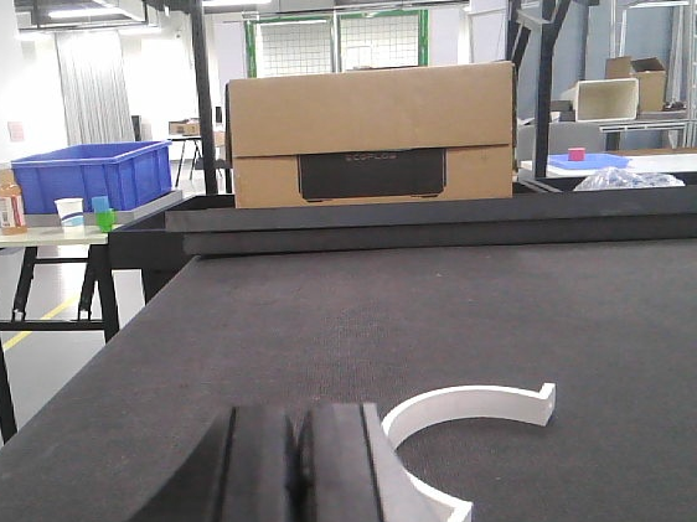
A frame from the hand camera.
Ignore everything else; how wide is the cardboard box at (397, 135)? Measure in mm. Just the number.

209

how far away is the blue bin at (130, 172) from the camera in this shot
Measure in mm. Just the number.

1674

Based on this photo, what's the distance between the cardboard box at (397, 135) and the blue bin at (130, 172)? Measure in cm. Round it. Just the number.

91

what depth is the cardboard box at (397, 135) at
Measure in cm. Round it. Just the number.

99

